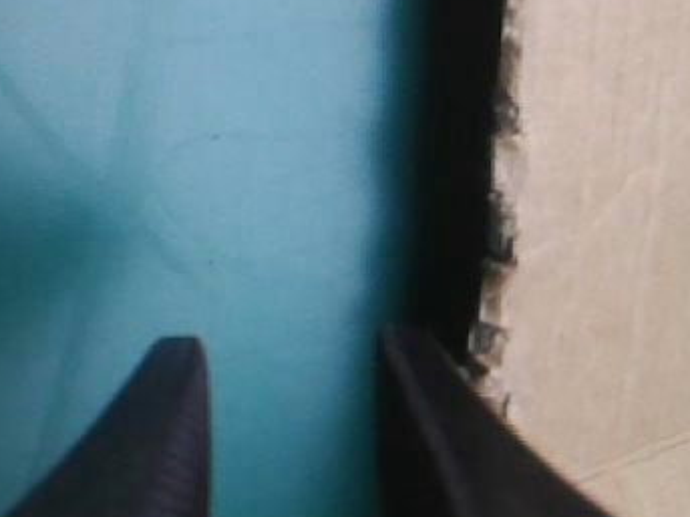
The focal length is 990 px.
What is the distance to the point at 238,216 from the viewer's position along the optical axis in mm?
179

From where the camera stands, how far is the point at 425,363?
108 millimetres

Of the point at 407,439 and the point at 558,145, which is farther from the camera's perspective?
the point at 558,145

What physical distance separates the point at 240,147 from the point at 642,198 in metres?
0.082

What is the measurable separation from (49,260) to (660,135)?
0.395 ft

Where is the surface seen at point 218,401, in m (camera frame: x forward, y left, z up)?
(0.186, 0.023, -0.026)

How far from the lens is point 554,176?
182mm

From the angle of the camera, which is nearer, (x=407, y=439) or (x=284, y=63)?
(x=407, y=439)

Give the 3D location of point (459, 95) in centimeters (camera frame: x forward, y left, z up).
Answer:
(18.5, -2.1, 3.0)

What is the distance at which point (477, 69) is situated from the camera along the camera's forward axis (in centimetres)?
17.9

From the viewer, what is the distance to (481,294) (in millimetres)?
182

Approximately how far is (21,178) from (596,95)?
104 millimetres

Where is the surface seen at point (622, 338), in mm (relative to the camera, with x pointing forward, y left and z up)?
(208, -55, -16)

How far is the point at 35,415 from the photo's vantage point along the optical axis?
6.67 inches

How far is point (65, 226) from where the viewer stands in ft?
0.537

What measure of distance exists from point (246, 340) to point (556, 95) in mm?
72

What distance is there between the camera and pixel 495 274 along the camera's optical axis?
0.179m

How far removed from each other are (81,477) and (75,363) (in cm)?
8.7

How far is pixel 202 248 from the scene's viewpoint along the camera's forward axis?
0.582 ft
